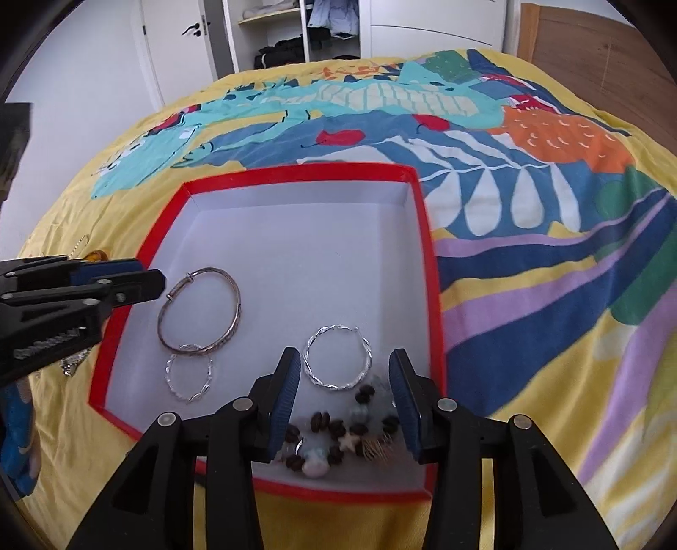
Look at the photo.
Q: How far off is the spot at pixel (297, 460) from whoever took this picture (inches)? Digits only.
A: 4.3
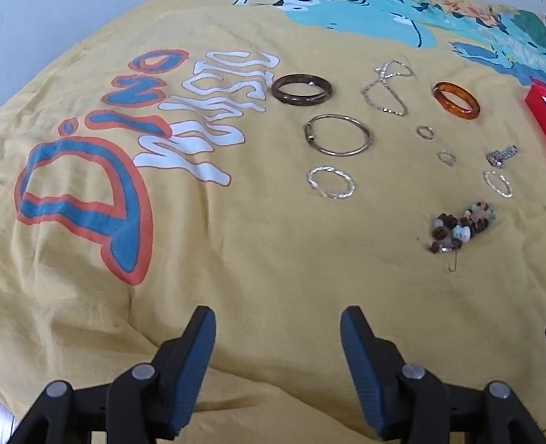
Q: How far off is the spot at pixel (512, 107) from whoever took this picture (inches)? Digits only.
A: 13.8
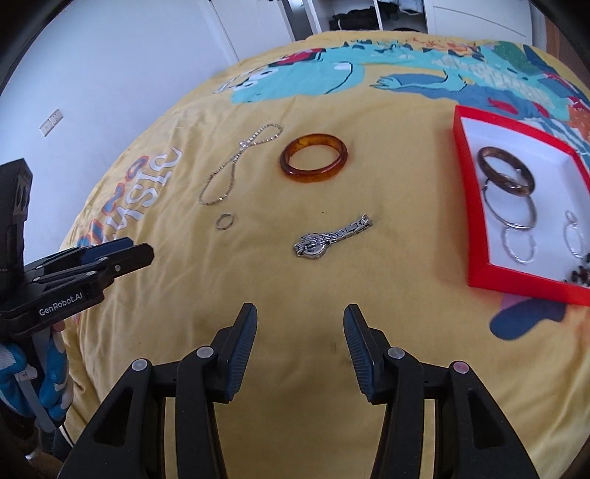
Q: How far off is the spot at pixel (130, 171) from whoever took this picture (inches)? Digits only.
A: 16.6
